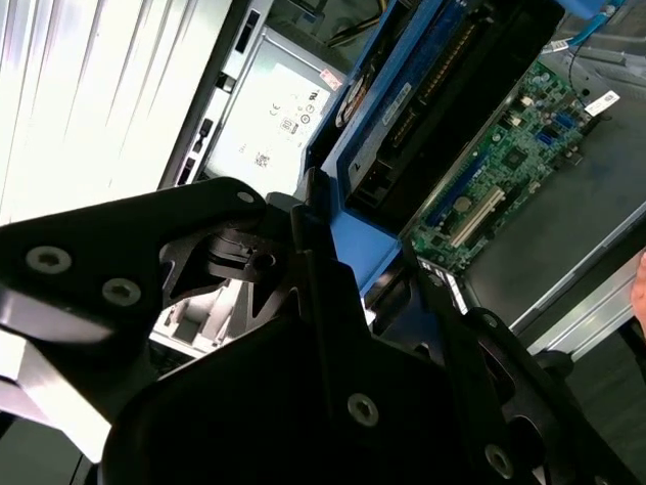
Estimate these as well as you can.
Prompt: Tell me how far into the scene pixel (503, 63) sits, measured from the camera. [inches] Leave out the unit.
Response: 4.4

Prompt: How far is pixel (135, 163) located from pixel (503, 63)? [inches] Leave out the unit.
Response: 18.4

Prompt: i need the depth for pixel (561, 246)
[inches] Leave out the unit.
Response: 15.0

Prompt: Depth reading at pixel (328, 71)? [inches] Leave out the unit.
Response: 11.0

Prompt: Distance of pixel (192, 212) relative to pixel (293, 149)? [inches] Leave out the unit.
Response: 8.8

